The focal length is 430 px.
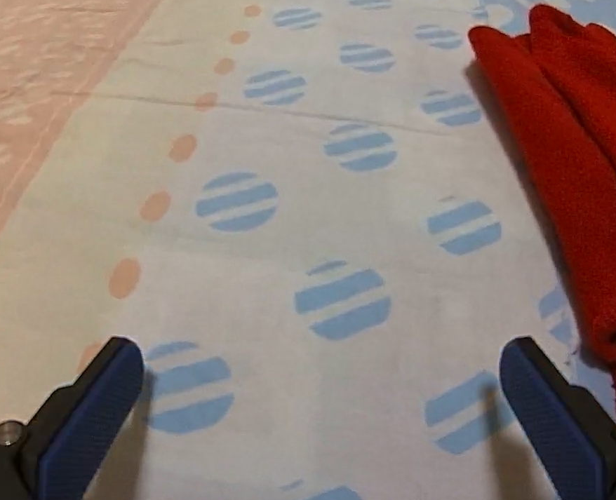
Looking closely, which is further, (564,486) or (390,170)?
(390,170)

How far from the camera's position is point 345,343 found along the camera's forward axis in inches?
4.91

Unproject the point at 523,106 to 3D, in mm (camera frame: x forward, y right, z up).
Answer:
(161, 92, 60)

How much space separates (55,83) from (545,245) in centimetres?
23.6

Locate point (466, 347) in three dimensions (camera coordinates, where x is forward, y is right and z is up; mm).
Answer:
(125, 49, -31)

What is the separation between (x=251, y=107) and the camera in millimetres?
177

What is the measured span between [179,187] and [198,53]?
0.088 meters

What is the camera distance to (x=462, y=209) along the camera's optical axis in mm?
153

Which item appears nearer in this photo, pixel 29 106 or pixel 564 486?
pixel 564 486

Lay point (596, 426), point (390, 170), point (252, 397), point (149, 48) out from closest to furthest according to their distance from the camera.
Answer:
point (596, 426), point (252, 397), point (390, 170), point (149, 48)

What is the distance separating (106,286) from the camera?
13.0 centimetres

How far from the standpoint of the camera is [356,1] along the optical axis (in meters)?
0.233

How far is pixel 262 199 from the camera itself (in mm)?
152

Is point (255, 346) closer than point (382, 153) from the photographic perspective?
Yes

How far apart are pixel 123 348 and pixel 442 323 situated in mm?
93

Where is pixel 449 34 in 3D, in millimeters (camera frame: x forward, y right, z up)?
(219, 82, 125)

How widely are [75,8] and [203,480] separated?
276mm

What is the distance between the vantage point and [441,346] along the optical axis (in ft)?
0.411

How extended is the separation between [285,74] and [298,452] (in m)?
0.160

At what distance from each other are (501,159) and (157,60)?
0.171m

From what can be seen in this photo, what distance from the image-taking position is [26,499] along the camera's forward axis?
0.050 meters

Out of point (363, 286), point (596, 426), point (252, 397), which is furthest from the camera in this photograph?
point (363, 286)

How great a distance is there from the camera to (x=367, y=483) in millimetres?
102
